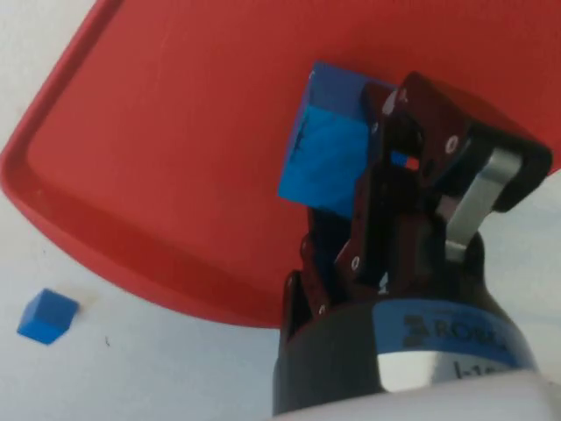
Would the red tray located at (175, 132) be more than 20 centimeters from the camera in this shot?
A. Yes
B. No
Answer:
A. Yes
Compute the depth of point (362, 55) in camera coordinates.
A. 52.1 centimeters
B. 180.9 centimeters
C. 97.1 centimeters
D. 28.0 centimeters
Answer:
D. 28.0 centimeters
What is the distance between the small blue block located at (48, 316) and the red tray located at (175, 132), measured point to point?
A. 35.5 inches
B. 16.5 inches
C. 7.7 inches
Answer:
C. 7.7 inches
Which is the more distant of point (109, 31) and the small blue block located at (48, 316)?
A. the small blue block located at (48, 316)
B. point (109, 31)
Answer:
A. the small blue block located at (48, 316)
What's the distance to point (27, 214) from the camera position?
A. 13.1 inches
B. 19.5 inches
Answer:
A. 13.1 inches
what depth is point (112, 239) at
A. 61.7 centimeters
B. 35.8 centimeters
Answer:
B. 35.8 centimeters
